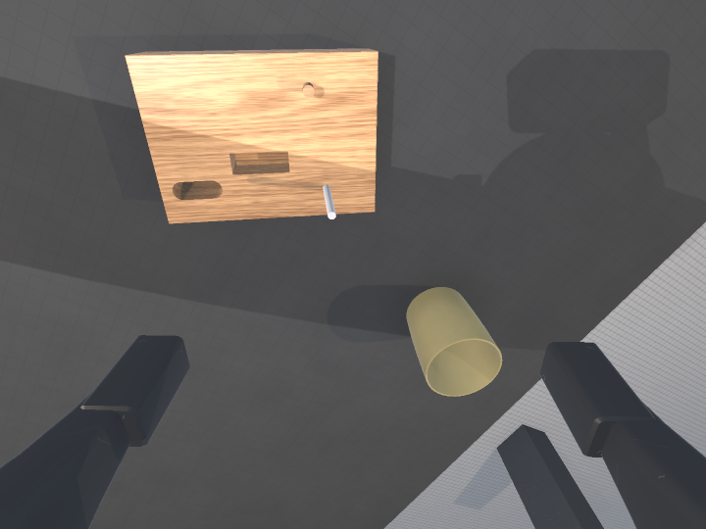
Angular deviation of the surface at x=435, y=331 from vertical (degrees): 1
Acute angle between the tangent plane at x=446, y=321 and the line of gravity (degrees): 1
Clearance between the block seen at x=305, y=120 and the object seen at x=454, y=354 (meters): 0.11
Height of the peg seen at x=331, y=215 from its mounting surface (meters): 0.05
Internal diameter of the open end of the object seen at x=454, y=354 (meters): 0.06
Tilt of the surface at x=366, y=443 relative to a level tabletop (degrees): 0
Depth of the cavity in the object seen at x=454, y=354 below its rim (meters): 0.07
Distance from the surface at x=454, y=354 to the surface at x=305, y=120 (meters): 0.26
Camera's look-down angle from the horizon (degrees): 59
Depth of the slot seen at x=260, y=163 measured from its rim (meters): 0.02
